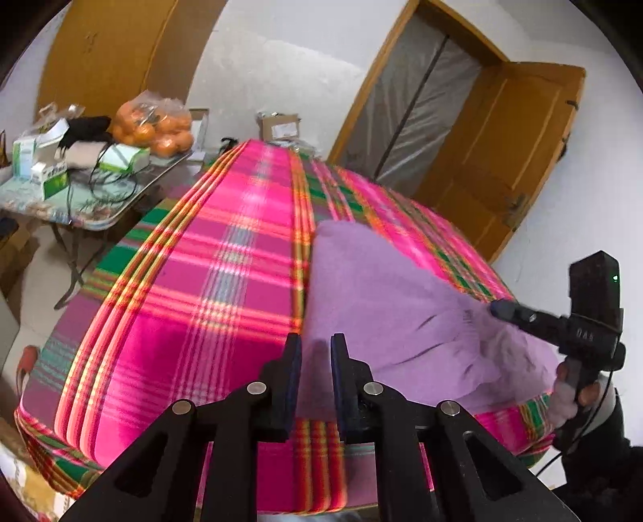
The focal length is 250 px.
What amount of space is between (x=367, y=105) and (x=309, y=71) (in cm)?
54.1

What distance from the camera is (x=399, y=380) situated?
150 millimetres

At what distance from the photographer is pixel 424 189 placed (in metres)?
1.752

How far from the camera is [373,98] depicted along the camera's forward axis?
1372 mm

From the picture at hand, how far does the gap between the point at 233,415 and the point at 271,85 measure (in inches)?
59.80

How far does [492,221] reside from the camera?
40.80 inches

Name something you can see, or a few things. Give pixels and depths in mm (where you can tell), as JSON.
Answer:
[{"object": "side table", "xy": [60, 201]}, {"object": "purple garment", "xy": [382, 297], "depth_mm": 200}, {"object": "open wooden door", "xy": [506, 153], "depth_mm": 953}, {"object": "pink plaid sheet", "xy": [201, 281], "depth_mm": 178}]

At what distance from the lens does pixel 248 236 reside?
0.247 metres

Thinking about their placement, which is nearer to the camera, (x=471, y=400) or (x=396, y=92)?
(x=471, y=400)

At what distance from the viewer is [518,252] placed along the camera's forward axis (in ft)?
3.166

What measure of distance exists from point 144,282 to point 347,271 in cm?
16.5

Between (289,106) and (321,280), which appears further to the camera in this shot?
(289,106)

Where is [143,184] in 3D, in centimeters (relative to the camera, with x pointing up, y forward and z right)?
(22.3, 46.3, -43.2)

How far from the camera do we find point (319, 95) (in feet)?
3.739

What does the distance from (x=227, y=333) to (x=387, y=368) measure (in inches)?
4.33

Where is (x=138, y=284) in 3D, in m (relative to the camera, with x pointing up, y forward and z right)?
(-0.007, 0.149, -0.136)

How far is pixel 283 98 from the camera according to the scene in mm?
1135

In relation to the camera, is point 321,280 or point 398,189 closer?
point 321,280
